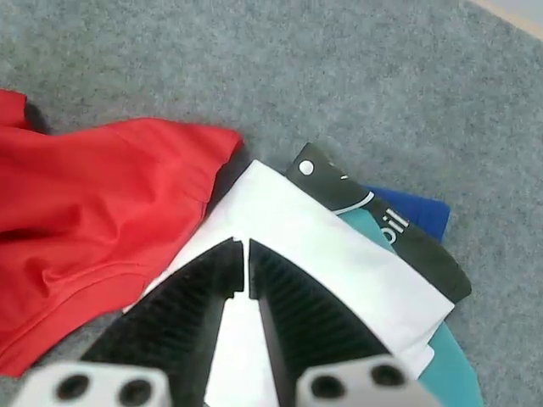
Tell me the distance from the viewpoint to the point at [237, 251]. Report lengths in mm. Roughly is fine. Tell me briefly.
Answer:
Seen from the camera, the point at [237, 251] lies at a depth of 128 mm.
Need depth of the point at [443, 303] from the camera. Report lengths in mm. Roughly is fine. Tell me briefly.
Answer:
The point at [443, 303] has a depth from the camera of 233 mm.
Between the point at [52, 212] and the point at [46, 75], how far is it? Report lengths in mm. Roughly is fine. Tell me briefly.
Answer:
Between the point at [46, 75] and the point at [52, 212], the distance is 100 mm.
